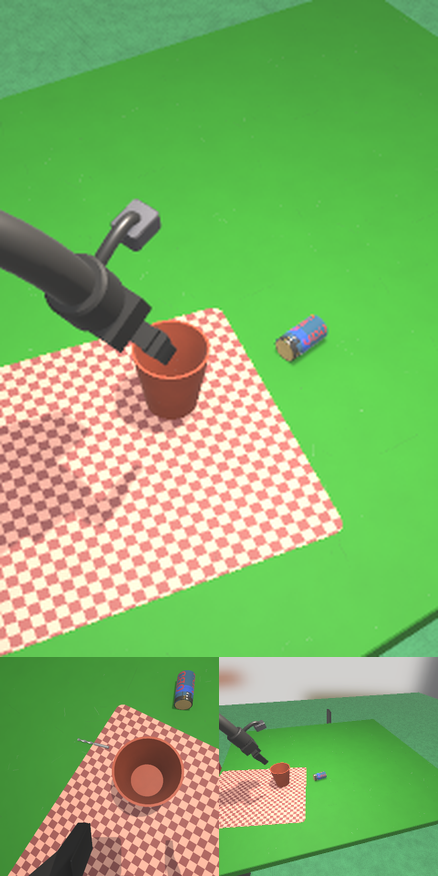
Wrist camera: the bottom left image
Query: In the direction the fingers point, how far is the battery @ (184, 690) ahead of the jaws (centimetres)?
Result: Approx. 23.1 cm
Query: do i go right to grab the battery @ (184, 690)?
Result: Yes
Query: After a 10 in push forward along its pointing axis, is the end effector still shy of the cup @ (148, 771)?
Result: No
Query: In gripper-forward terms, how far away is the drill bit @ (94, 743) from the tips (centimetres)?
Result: Approx. 21.4 cm
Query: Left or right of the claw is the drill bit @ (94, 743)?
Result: Left
